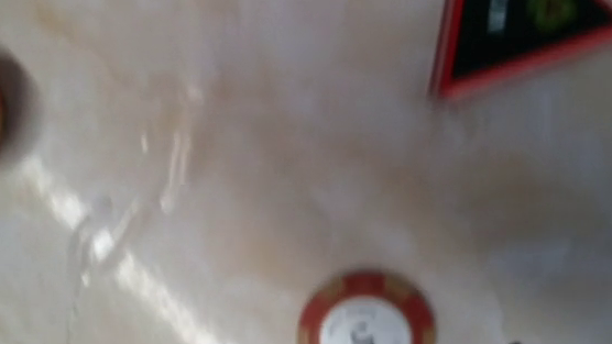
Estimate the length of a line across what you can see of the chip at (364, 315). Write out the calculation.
Actual size ≈ 3.7 cm
Edges: (302, 315), (432, 315)
Size in the image = 432 - 302 = 130 px
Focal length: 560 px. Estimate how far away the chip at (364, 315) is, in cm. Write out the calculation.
Distance = focal length × actual size / size in the image = 560 × 3.7 / 130 = 15.9 cm
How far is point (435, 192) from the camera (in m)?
0.151
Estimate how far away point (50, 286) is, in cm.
17.5
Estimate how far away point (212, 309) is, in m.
0.164
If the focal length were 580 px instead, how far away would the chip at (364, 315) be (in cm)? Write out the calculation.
Distance = focal length × actual size / size in the image = 580 × 3.7 / 130 = 16.5 cm
